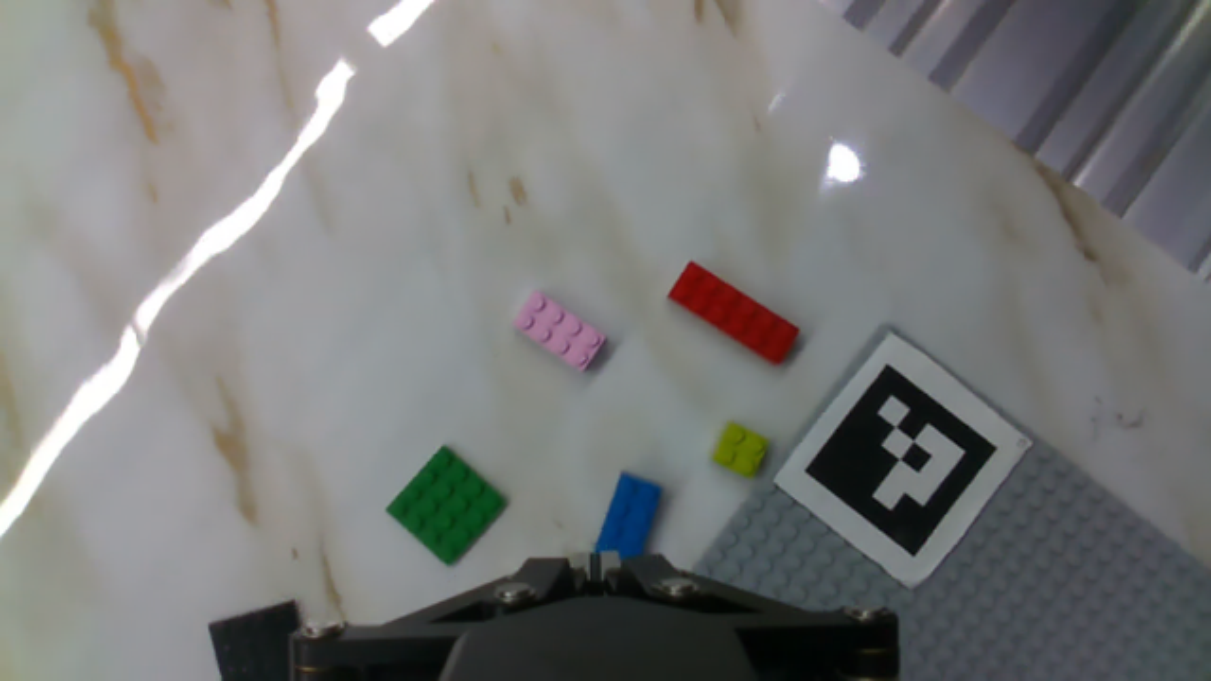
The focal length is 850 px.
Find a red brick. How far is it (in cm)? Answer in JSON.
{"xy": [731, 311], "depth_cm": 31.4}
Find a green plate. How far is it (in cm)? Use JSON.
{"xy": [449, 502], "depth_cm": 31.8}
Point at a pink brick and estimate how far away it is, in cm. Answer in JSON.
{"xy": [564, 330], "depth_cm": 31.4}
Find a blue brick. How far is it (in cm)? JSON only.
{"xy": [629, 515], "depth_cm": 31.3}
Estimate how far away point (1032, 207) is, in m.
0.325
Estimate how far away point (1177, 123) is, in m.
0.328
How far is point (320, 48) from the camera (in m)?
0.327
